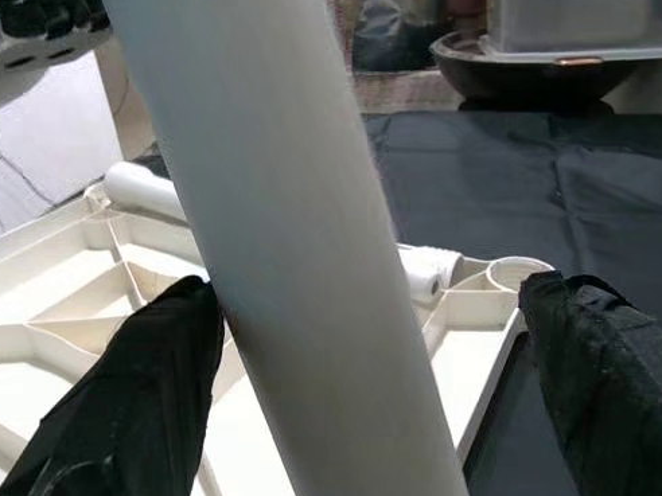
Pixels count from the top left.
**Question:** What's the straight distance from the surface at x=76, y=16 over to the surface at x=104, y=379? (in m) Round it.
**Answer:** About 0.06 m.

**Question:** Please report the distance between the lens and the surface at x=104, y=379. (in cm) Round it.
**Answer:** Roughly 7 cm.

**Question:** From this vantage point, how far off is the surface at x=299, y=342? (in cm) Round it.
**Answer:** Approximately 9 cm.

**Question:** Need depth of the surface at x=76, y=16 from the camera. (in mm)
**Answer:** Approximately 85 mm.

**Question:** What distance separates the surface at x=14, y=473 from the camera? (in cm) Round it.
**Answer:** That's 6 cm.

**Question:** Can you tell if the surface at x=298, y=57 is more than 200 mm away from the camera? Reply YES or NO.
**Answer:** NO

